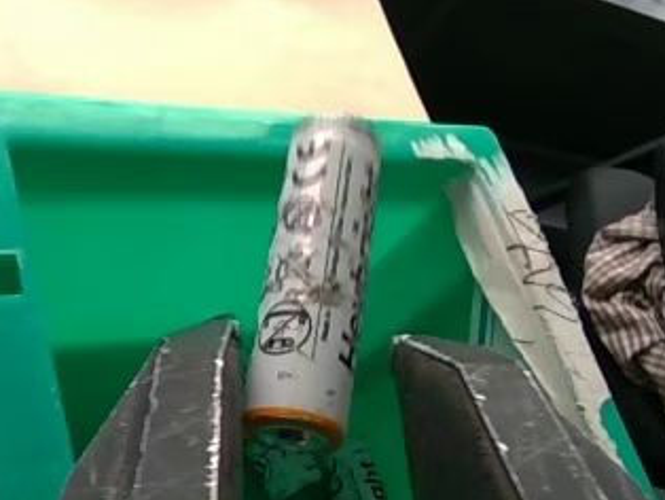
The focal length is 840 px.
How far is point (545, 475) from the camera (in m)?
0.07
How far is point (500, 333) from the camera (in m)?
0.19
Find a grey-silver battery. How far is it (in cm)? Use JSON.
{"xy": [299, 384], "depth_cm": 9.7}
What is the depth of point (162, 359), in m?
0.09
